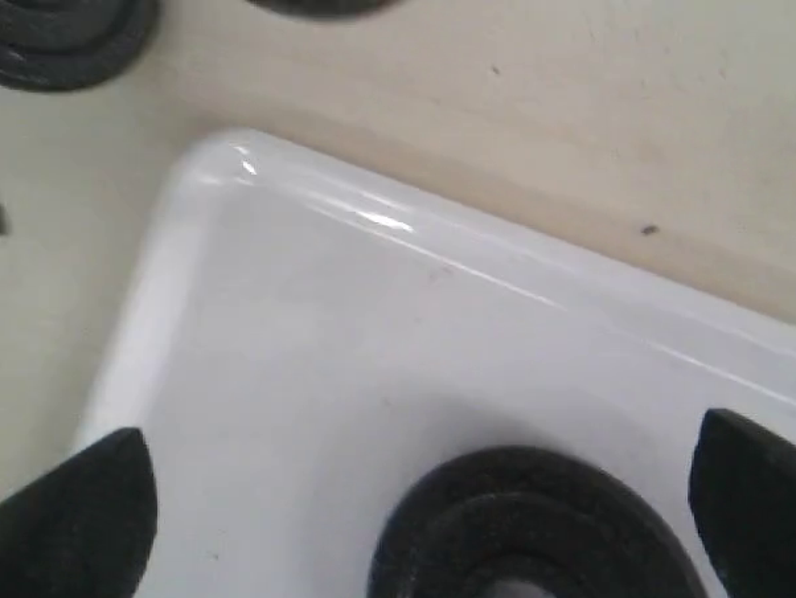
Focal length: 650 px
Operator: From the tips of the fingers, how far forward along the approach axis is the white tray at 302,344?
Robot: ~10 cm
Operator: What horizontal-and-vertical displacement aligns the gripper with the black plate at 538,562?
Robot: right: 3 cm and down: 5 cm
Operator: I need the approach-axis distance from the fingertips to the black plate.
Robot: ~3 cm
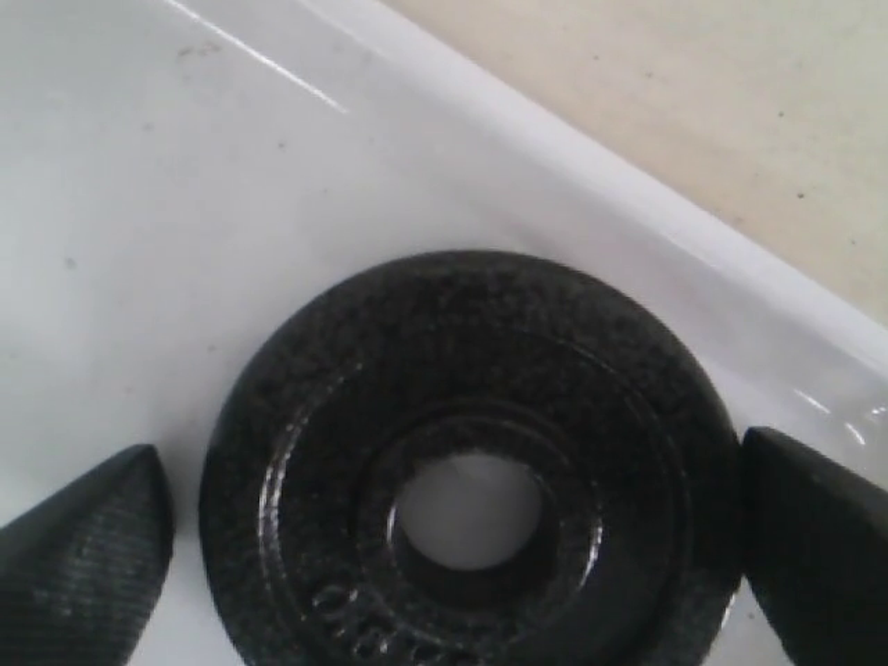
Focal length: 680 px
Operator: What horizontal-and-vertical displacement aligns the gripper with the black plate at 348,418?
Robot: left: 2 cm and up: 2 cm
